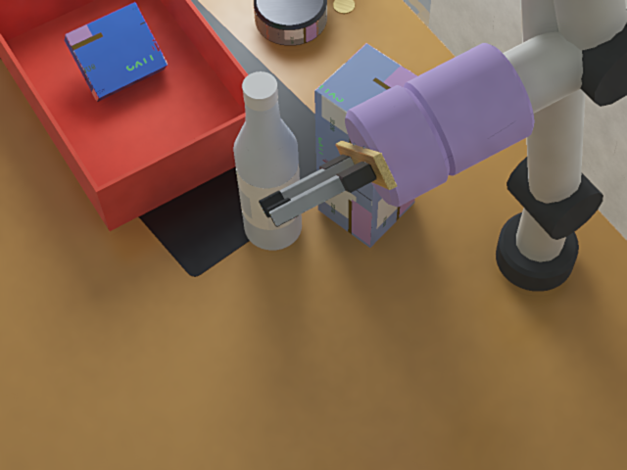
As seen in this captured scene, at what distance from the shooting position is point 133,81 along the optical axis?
123.3 cm

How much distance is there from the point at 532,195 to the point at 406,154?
31.9 cm

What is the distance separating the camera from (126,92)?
49.21 inches

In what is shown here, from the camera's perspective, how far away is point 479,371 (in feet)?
3.513

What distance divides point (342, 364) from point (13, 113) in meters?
0.477

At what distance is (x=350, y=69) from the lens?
3.312ft

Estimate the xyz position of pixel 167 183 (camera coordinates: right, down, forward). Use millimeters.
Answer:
(-151, -53, 1151)

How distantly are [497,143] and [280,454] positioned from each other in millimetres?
420

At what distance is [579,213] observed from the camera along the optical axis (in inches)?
39.77

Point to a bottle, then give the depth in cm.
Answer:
(265,163), 101.7 cm

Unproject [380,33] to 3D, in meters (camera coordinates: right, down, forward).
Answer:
(0.078, -0.233, 1.292)

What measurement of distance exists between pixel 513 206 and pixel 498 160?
6.0cm

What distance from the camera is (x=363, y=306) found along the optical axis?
1.109 metres

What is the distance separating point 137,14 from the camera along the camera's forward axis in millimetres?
1234

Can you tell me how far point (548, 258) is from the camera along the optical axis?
1087mm

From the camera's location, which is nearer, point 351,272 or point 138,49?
point 351,272

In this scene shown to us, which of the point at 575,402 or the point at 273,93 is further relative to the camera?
the point at 575,402

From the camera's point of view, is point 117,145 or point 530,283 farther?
point 117,145
